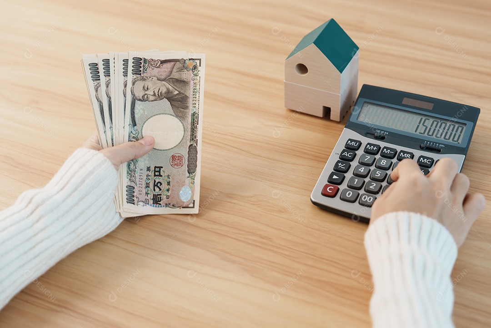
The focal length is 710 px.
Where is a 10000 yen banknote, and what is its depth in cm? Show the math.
Pixel: (171, 130)
Endpoints: (161, 212), (167, 53)
Size in the image = √((167 - 161)² + (212 - 53)²) = 159 px
Real size ≈ 16.5 cm
Distance from the camera = focal length · real size / size in the image = 710 · 16.5 / 159 = 73.7 cm
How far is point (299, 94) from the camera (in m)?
0.800
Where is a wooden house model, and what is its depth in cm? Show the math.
Pixel: (322, 73)
Endpoints: (313, 114), (333, 19)
Size in the image = √((333 - 313)² + (114 - 19)²) = 97 px
Real size ≈ 10.6 cm
Distance from the camera = focal length · real size / size in the image = 710 · 10.6 / 97 = 77.6 cm
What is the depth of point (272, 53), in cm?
90.0
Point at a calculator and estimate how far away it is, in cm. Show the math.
Pixel: (390, 145)
Endpoints: (310, 197), (460, 104)
Size in the image = √((460 - 310)² + (197 - 104)²) = 176 px
Real size ≈ 18.3 cm
Distance from the camera = focal length · real size / size in the image = 710 · 18.3 / 176 = 73.8 cm
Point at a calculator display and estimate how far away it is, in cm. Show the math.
Pixel: (412, 122)
Endpoints: (360, 111), (463, 133)
Size in the image = √((463 - 360)² + (133 - 111)²) = 105 px
Real size ≈ 11.2 cm
Distance from the camera = focal length · real size / size in the image = 710 · 11.2 / 105 = 75.7 cm
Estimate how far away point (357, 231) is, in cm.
68.9
